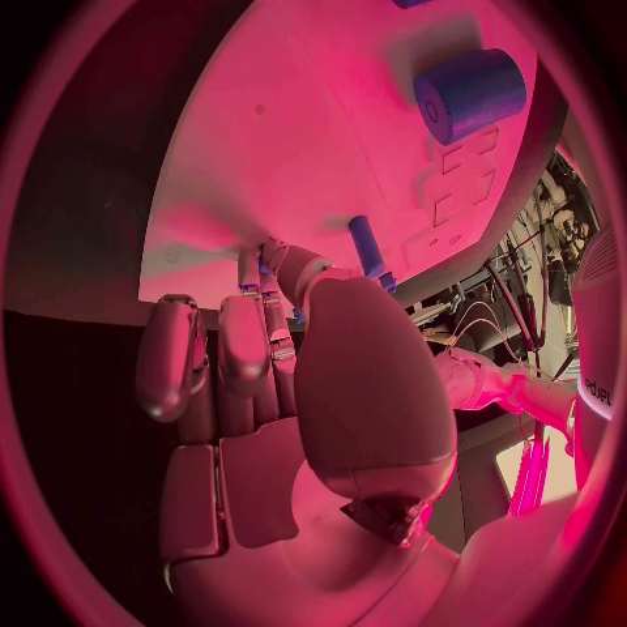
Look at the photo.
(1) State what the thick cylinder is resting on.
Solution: The thick cylinder is resting on the pale tabletop, which looks pink in the light.
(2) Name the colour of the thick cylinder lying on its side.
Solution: The thick cylinder is blue, looking slightly purple under the pink light.
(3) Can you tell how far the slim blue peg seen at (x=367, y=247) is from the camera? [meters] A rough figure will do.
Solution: In this image, the depth of the slim blue peg seen at (x=367, y=247) is roughly 0.12 m.
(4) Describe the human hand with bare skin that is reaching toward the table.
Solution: The hand reaching toward the table is not human; it is a robotic hand with jointed mechanical fingers.
